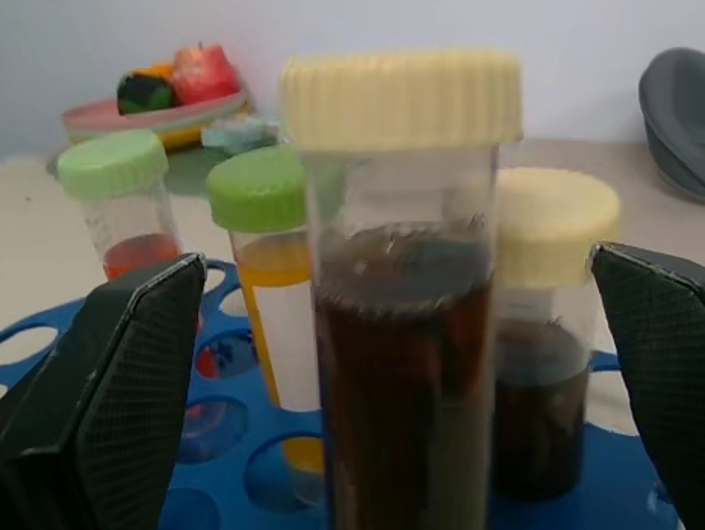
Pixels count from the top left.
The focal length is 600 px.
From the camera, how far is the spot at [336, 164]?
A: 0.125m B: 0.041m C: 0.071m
C
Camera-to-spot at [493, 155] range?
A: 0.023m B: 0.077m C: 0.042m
B
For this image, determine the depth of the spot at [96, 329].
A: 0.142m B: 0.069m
B
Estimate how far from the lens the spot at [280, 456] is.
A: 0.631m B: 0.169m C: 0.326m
B
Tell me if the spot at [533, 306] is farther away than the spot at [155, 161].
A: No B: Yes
A
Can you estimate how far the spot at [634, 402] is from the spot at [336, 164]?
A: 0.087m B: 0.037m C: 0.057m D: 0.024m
C
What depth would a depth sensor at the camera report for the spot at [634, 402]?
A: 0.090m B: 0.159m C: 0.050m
A
